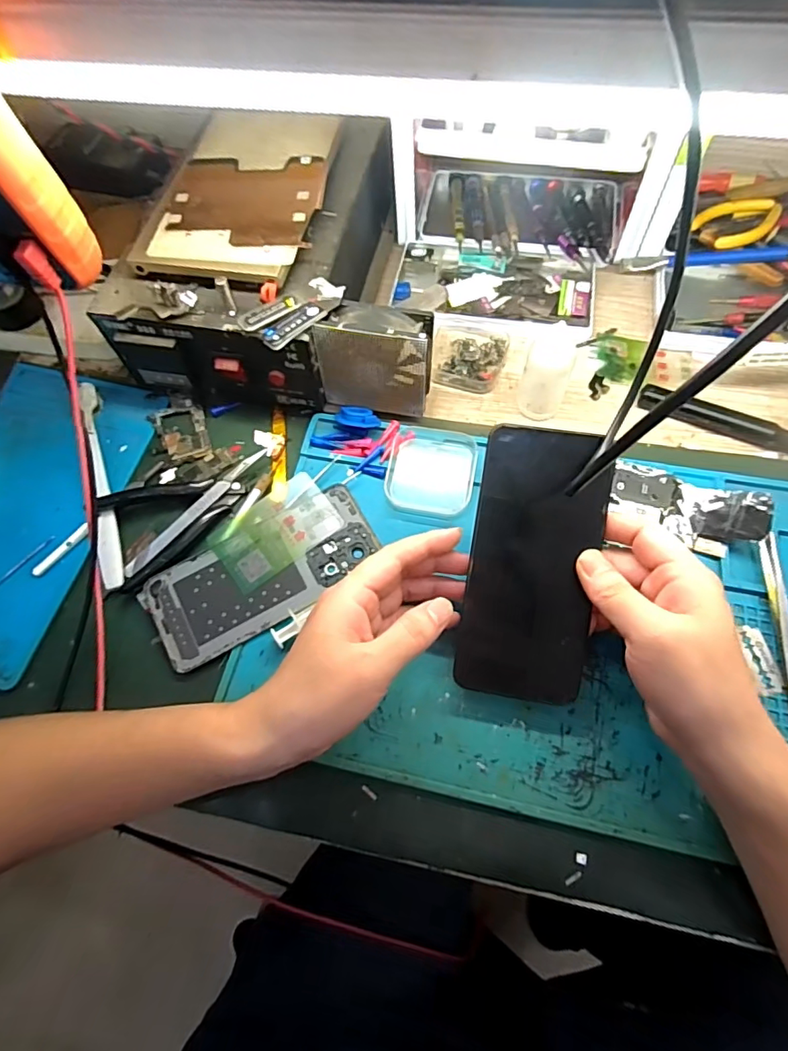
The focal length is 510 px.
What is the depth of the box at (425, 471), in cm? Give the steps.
Opposite edges: (384, 478), (474, 478)
Actual size: about 6.9 cm
Apparent size = 474 - 384 = 90 px
Distance = focal length * actual size / apparent size = 510 * 6.9 / 90 = 39.1 cm
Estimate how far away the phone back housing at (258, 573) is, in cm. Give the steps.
Opposite edges: (162, 645), (357, 505)
Actual size: about 16.8 cm
Apparent size = sqrt((357 - 162)^2 + (645 - 505)^2) = 240 px
Distance = focal length * actual size / apparent size = 510 * 16.8 / 240 = 35.7 cm
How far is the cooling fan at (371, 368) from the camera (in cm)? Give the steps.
Opposite edges: (312, 343), (432, 343)
Actual size: about 9.0 cm
Apparent size = 432 - 312 = 120 px
Distance = focal length * actual size / apparent size = 510 * 9.0 / 120 = 38.2 cm
